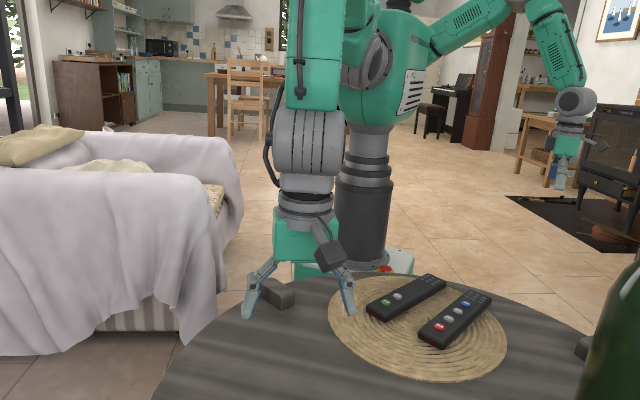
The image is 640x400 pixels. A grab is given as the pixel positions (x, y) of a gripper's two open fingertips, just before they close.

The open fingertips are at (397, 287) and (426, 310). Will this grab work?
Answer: Yes

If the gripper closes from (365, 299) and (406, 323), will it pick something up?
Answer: No

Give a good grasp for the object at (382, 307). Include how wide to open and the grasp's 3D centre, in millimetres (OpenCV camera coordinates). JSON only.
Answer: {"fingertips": [[388, 290], [428, 308]], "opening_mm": 79, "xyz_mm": [157, 177, 729]}

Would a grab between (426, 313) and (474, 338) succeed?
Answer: Yes

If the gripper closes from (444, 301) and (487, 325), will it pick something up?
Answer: Yes

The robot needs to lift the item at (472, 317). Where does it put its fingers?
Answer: [[438, 308], [482, 328]]

